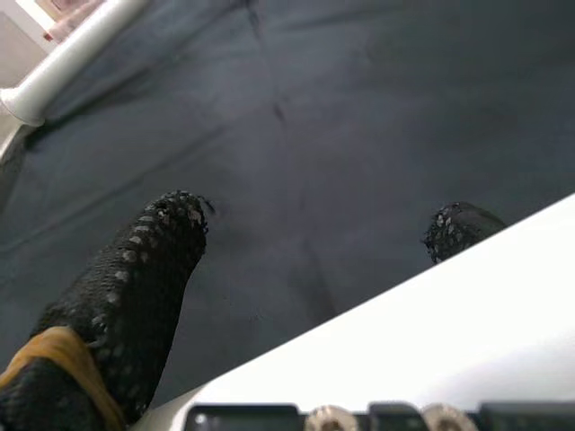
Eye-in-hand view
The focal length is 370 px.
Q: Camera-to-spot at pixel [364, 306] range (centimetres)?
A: The spot at pixel [364, 306] sits about 6.3 cm away.
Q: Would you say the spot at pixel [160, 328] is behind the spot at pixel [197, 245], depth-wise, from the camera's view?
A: no
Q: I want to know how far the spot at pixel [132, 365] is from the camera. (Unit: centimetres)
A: Roughly 6.1 cm from the viewpoint.
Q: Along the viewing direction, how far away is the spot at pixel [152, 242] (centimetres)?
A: 7.4 cm or so.
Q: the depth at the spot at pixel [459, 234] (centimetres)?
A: About 9.0 cm from the camera.
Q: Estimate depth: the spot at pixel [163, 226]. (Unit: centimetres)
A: It's 8.0 cm away.
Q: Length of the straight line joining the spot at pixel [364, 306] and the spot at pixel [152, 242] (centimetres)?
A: Straight line: 4.3 cm.
